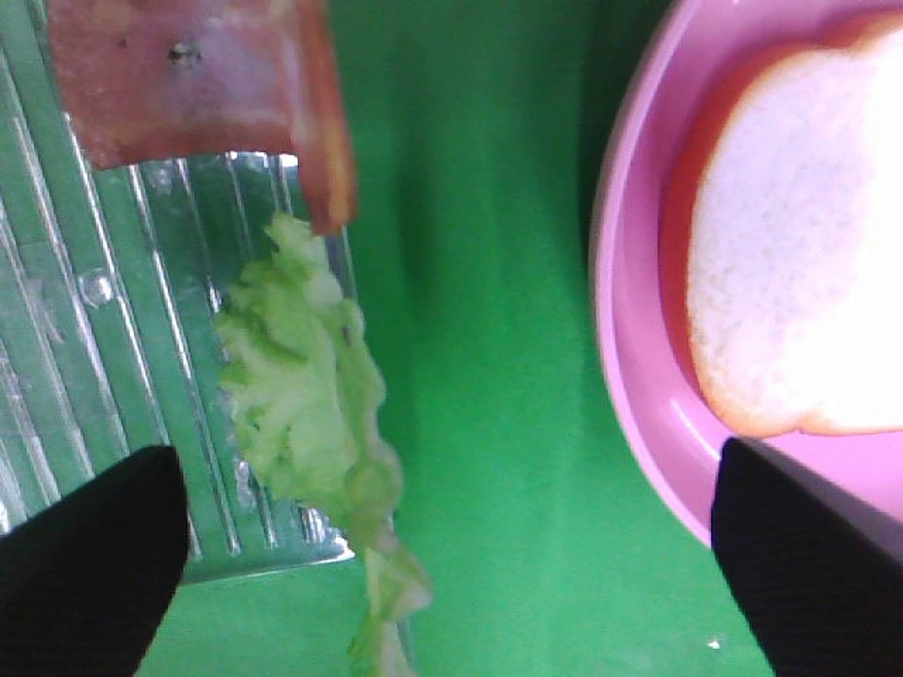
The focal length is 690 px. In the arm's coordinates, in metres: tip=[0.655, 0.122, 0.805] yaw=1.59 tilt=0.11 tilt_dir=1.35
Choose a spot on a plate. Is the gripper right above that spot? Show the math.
Plate: at (675, 437)
Going straight down, the gripper lands at: (415, 324)
Error right in the image ≈ 0.067 m
Error up in the image ≈ -0.026 m
Image right, in the arm's axes = (cos(yaw), sin(yaw)) = (cos(1.59), sin(1.59)) = (-0.019, 1.000)
Image up, in the arm's axes = (-sin(yaw), cos(yaw)) = (-1.000, -0.019)
Move = error right * image right + error up * image up = 0.067 * (-0.019, 1.000) + (-0.026) * (-1.000, -0.019) = (0.025, 0.067) m
New position = tip + move = (0.655, 0.122) + (0.025, 0.067) = (0.680, 0.189) m
Length of the move = sqrt(0.025^2 + 0.067^2) = 0.072 m
Lined up (within 0.02 m)? 0.072 >= 0.02, so no
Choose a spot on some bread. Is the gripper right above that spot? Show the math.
Bread: at (782, 240)
Going straight down, the gripper lands at: (415, 324)
Error right in the image ≈ 0.081 m
Error up in the image ≈ 0.030 m
Image right, in the arm's axes = (cos(yaw), sin(yaw)) = (cos(1.59), sin(1.59)) = (-0.019, 1.000)
Image up, in the arm's axes = (-sin(yaw), cos(yaw)) = (-1.000, -0.019)
Move = error right * image right + error up * image up = 0.081 * (-0.019, 1.000) + 0.030 * (-1.000, -0.019) = (-0.032, 0.080) m
New position = tip + move = (0.655, 0.122) + (-0.032, 0.080) = (0.623, 0.202) m
Length of the move = sqrt((-0.032)^2 + 0.080^2) = 0.086 m
Lined up (within 0.02 m)? 0.086 >= 0.02, so no
